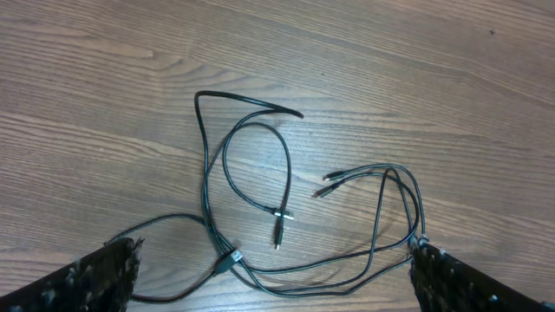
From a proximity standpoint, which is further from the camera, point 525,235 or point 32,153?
point 525,235

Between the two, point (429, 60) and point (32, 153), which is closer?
point (32, 153)

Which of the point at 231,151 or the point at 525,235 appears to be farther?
the point at 525,235

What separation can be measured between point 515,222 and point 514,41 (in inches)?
12.42

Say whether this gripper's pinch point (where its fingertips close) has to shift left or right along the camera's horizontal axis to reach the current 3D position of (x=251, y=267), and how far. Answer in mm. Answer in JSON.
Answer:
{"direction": "left", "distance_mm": 36}

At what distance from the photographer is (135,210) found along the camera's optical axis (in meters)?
0.373

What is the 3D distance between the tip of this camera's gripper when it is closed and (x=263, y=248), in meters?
0.320

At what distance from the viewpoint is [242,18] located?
0.410 metres

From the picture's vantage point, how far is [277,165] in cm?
40.8

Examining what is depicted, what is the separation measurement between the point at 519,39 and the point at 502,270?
40.2 centimetres

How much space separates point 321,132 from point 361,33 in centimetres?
17.2

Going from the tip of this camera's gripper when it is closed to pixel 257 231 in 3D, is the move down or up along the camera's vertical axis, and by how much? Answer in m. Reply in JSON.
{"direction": "down", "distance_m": 0.073}

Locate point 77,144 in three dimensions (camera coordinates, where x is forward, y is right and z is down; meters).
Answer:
(0.365, -0.262, -0.016)

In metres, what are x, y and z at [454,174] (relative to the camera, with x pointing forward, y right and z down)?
(0.457, 0.288, 0.030)

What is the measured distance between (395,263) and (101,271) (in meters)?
0.443

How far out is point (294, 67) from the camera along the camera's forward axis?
419mm

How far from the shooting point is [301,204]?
0.411 m

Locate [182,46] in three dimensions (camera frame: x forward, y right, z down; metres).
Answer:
(0.393, -0.134, -0.154)

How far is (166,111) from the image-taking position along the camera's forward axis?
386 mm

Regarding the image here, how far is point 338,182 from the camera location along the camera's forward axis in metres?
0.419

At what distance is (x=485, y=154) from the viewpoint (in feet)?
1.540

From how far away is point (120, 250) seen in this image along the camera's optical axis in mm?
86

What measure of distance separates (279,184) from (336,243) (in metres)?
0.122

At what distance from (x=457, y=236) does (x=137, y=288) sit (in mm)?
486

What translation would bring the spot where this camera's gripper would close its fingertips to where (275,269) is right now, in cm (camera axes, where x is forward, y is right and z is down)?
(30.6, -0.3, 12.7)
